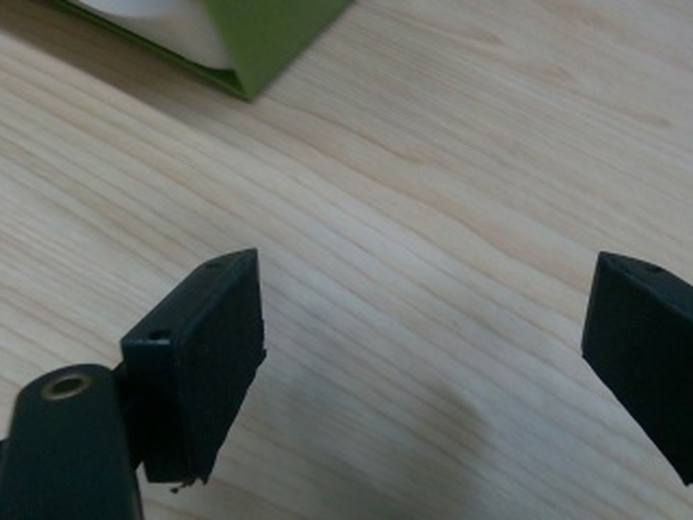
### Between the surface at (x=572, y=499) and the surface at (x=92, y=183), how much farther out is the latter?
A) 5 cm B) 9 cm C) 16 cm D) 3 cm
D

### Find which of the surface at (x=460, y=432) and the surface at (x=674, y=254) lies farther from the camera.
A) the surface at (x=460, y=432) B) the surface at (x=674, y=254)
B

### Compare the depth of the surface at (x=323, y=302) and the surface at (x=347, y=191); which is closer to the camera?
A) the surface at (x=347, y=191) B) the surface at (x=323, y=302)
B

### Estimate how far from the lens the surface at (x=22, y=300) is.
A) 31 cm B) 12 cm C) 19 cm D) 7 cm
B

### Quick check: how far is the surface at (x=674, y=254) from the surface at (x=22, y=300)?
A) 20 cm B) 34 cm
A

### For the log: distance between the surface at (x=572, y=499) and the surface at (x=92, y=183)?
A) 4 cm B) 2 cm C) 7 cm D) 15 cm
D

